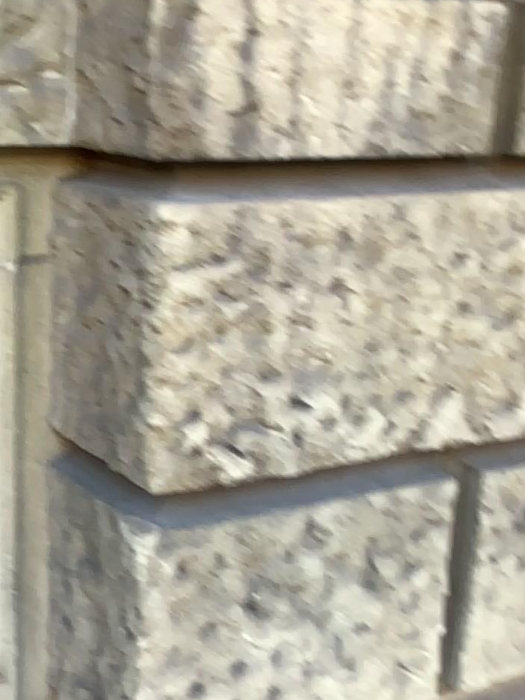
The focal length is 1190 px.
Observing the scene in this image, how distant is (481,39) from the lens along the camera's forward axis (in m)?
1.96

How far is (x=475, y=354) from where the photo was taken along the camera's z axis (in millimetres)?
2093

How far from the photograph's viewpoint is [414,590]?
2165mm

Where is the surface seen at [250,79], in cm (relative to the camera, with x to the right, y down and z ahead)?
(-2, -39, 173)

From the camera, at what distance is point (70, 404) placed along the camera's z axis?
204 centimetres

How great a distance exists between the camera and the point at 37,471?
2113 millimetres

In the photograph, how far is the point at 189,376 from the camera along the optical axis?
5.85 feet

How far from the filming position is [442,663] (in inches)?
88.9

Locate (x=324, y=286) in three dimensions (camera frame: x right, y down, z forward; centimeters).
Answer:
(10, -10, 188)

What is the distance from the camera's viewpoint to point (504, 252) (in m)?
2.07

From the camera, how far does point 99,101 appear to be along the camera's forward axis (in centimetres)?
181

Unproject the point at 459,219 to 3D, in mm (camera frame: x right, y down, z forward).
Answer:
(325, -217, 2005)
